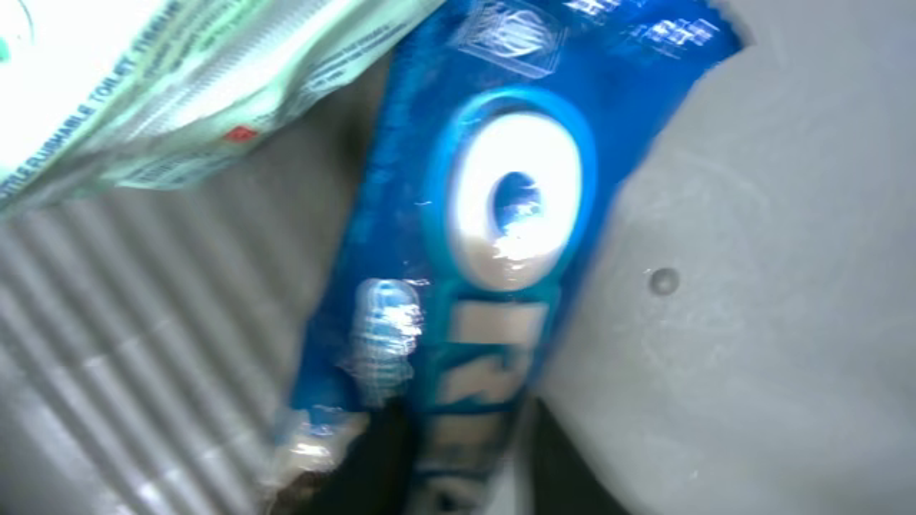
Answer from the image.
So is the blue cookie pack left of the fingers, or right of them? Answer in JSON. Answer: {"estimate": "right"}
